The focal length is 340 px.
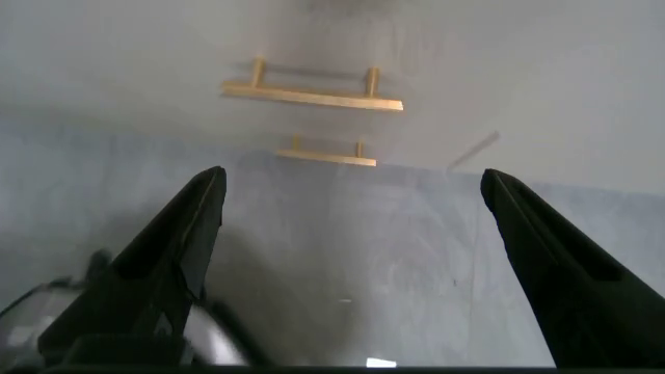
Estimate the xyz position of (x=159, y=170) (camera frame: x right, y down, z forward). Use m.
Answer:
(-0.338, -0.030, 0.671)

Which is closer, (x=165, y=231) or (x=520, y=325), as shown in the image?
(x=165, y=231)

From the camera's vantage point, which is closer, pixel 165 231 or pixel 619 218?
pixel 165 231

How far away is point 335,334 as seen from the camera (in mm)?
625

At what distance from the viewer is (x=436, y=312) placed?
623 mm

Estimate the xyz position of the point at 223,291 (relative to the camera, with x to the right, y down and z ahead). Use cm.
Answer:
(-20.0, 19.8, 63.7)

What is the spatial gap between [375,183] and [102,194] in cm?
53.9

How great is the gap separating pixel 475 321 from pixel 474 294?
48 mm

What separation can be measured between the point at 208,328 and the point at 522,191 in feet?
1.479

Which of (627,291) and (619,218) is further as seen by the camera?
(619,218)

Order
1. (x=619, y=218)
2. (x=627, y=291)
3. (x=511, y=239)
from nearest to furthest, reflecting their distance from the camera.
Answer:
(x=627, y=291)
(x=511, y=239)
(x=619, y=218)

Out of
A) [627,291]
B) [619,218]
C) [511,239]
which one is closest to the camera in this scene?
[627,291]

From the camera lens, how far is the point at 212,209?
0.115 m

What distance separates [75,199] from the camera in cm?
67.4

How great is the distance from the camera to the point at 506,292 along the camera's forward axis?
61.5cm

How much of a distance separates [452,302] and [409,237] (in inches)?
5.60

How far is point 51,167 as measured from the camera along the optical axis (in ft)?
2.250

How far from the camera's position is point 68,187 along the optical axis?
2.226 ft

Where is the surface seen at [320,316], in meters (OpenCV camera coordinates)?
(-0.019, 0.241, 0.629)

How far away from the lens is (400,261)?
0.633 metres

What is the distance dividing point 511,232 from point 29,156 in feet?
2.927

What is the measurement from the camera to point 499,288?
0.616m

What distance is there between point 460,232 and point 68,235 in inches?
29.74
